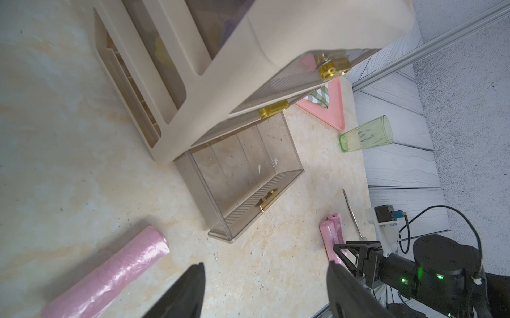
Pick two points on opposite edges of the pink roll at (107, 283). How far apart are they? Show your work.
Real size ≈ 3.2 cm
Edge pixels: (96, 268), (117, 295)
Apparent size = sqrt((117 - 96)^2 + (295 - 268)^2) = 34 px
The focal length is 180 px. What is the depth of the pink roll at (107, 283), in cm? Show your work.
Depth = focal length * real size / apparent size = 180 * 3.2 / 34 = 16.9 cm
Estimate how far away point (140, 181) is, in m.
0.22
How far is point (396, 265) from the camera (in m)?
0.31
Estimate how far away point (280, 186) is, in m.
0.30
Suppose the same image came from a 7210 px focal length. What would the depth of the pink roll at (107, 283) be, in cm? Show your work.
Depth = focal length * real size / apparent size = 7210 * 3.2 / 34 = 678.6 cm
